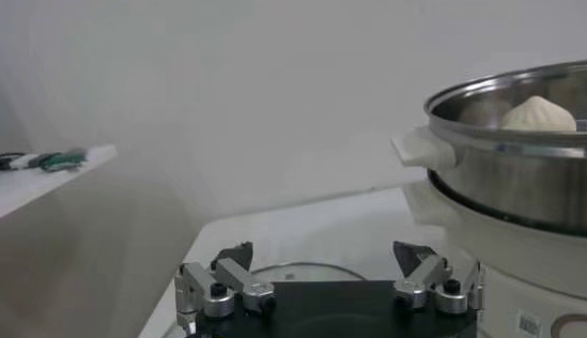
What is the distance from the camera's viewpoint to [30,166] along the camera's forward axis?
0.552 meters

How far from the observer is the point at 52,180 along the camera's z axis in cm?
46.5

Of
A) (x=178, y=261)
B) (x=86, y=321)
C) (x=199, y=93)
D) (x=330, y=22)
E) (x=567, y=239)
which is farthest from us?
(x=86, y=321)

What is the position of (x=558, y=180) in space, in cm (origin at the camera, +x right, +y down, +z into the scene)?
(17.6, 0.7, 22.4)

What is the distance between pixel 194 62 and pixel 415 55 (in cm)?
40.6

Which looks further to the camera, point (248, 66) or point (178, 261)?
point (178, 261)

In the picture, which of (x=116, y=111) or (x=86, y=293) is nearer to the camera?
(x=116, y=111)

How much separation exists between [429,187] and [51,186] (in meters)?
0.462

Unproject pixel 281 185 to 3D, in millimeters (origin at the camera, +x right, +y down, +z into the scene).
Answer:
(-24, 34, 725)

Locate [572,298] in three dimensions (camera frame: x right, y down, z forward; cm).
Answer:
(20.5, 9.5, 24.8)

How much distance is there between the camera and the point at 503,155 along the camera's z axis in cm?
24.9

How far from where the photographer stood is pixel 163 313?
49.0cm

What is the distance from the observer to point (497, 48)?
61.9cm

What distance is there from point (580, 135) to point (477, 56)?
1.589 ft

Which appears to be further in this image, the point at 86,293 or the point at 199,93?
the point at 86,293

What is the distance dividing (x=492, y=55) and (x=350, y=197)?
0.373 m

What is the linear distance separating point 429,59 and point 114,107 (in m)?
0.601

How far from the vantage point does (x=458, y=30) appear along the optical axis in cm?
61.2

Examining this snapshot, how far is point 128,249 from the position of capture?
2.589 feet

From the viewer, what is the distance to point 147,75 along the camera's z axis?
66.2cm

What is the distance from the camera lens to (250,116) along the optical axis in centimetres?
68.0

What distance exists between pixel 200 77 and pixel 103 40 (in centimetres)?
18.5

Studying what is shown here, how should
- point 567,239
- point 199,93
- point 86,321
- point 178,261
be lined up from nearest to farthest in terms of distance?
point 567,239
point 199,93
point 178,261
point 86,321
